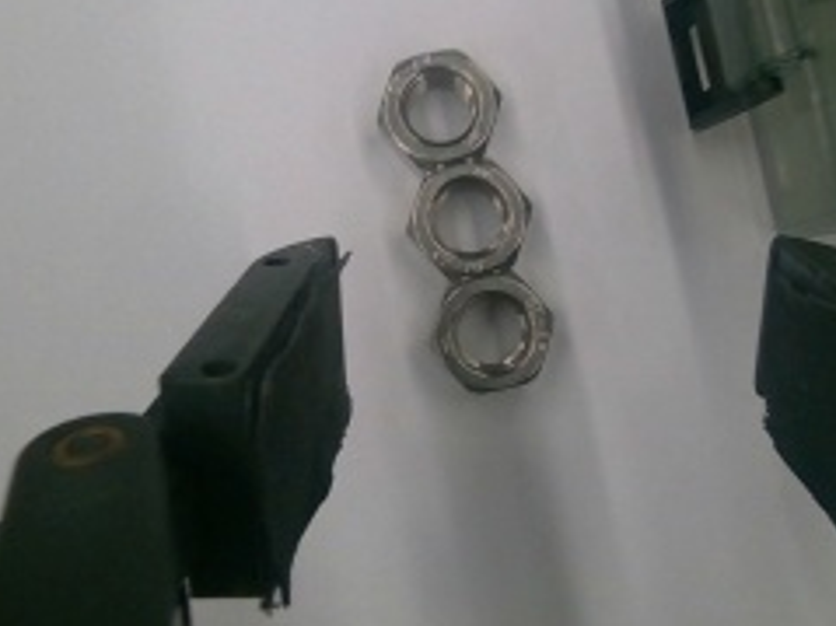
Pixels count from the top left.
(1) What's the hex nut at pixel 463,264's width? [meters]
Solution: That'd be about 0.022 m.
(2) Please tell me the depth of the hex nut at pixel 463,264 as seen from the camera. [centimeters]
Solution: Around 14.4 cm.
